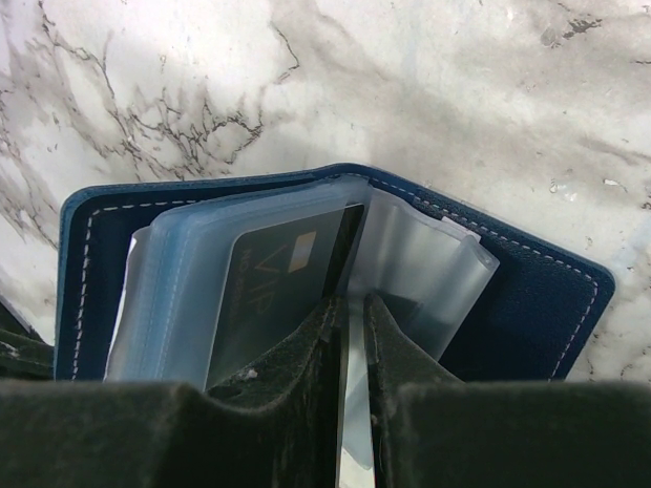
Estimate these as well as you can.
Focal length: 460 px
Tell me how far it is between the spot at pixel (364, 253) and the spot at pixel (143, 160). [millimeters] Tell me briefly. Approximately 122mm.
Find the distance between the spot at pixel (277, 37) and the camera. [millimeters] Tell me briefly. 150mm from the camera.
distance from camera to the spot at pixel (623, 61)? [millimeters] Tell me briefly. 95mm, roughly.
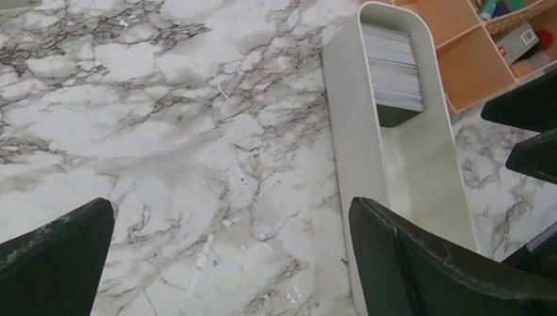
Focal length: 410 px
Tell me how far it is between the spot at pixel (275, 101) and the spot at pixel (375, 57). [millimeters] Tell me briefly. Approximately 118mm.
Find the distance between the spot at pixel (375, 57) and the camera. [millimeters] Tell me briefly. 450mm from the camera.
distance from camera to the spot at pixel (275, 101)? [millimeters] Tell me briefly. 447mm, roughly.
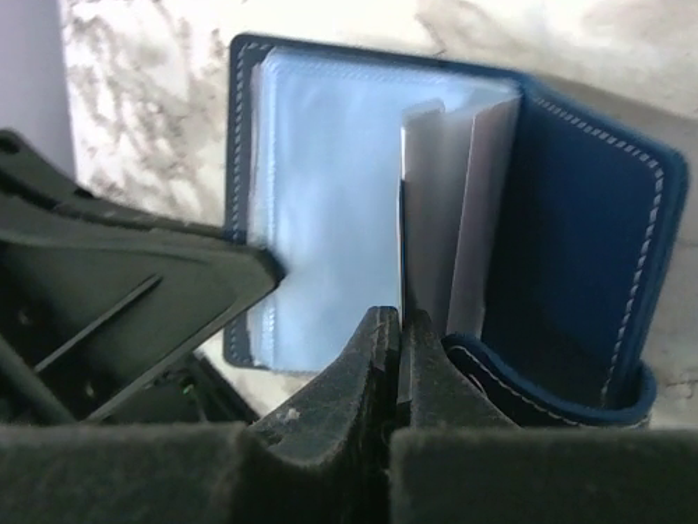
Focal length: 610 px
Tell me how far it is between the spot at pixel (546, 150) and the spot at pixel (420, 206). [millimeters] Tell me briefly. Approximately 34mm.
Find the distance between the spot at pixel (388, 225) and the camera. [millimeters] Tell me briefly. 167mm from the camera.
distance from camera to the spot at pixel (506, 194)? [millimeters] Tell me briefly. 151mm, roughly.
